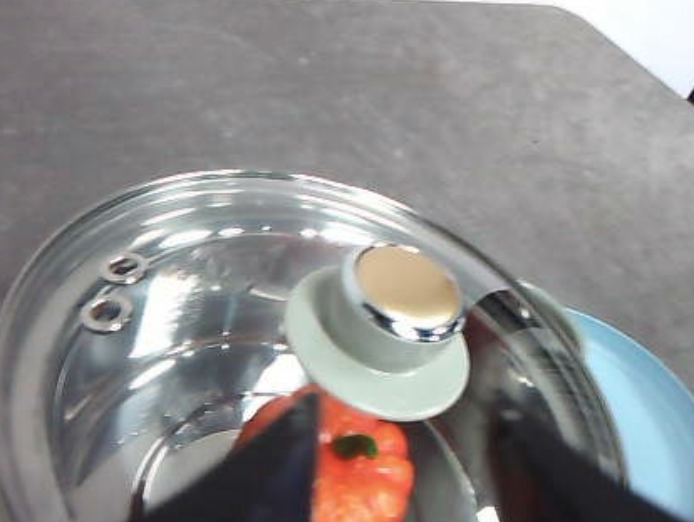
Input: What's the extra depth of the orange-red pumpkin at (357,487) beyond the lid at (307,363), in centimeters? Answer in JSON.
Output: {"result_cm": 4.6}
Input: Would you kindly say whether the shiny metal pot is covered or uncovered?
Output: The pot is covered by a clear glass lid.
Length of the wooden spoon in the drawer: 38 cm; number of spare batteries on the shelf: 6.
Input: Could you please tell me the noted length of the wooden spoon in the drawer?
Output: It is 38 cm.
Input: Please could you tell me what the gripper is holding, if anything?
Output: The gripper does not appear to be holding anything.
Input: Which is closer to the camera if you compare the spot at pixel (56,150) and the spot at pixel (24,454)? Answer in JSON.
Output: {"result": "spot at pixel (24,454)"}
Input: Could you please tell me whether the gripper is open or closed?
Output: The gripper is open, with its two dark fingers apart.
